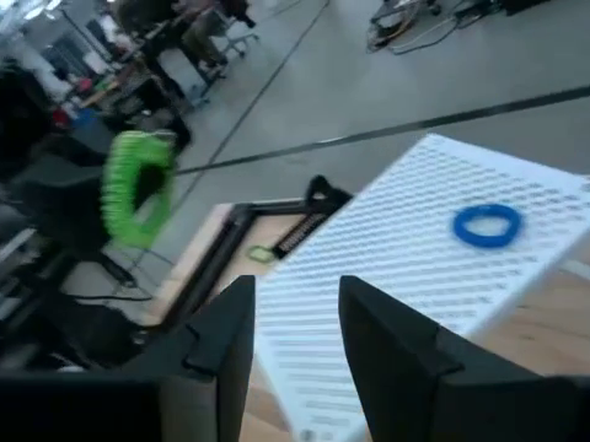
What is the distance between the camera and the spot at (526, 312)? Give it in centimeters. I'd say 44.1 cm.
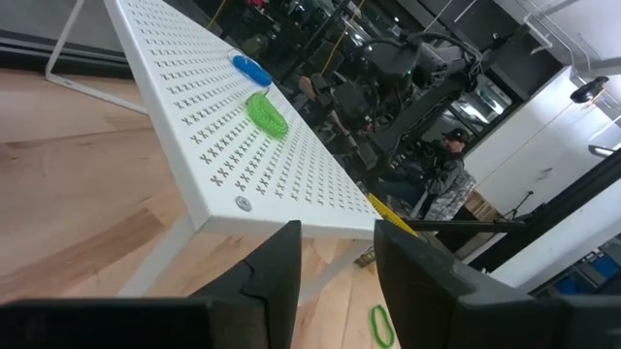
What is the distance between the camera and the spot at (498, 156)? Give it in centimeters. I'd say 425.1 cm.
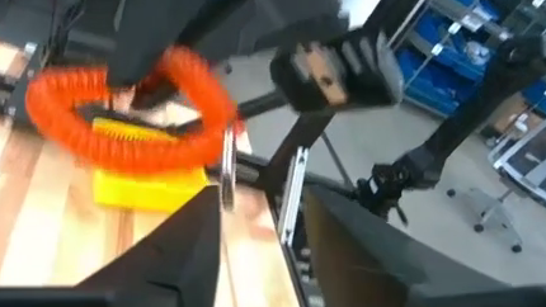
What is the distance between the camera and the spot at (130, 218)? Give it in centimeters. I'd say 51.8 cm.
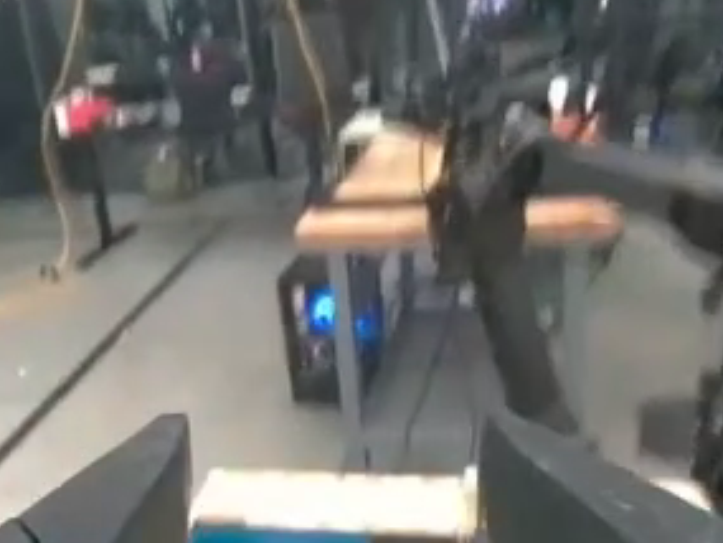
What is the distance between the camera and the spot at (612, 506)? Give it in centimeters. I'd say 8.0 cm.
